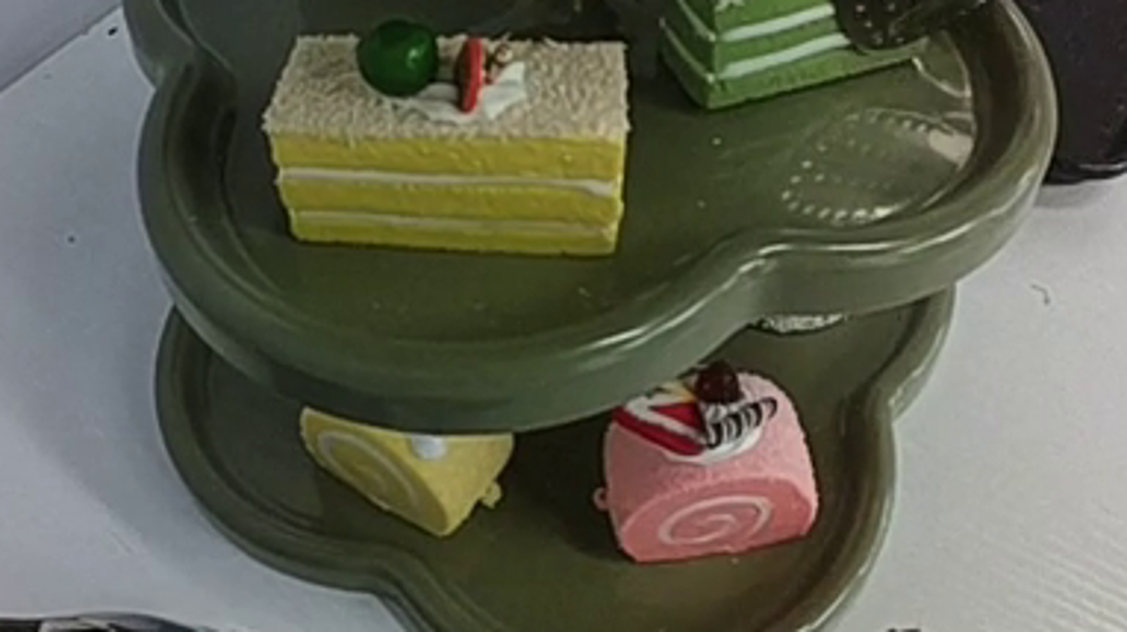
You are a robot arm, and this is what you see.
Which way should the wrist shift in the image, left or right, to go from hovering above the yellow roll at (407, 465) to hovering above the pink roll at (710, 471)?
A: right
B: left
A: right
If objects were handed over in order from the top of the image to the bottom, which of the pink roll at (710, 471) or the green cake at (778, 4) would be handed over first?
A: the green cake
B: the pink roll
A: the green cake
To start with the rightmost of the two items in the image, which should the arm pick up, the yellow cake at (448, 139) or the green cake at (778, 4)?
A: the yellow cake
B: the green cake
B: the green cake
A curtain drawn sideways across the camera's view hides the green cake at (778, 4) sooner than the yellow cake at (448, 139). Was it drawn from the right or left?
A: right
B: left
A: right
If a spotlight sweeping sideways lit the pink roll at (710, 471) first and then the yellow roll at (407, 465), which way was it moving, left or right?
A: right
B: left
B: left
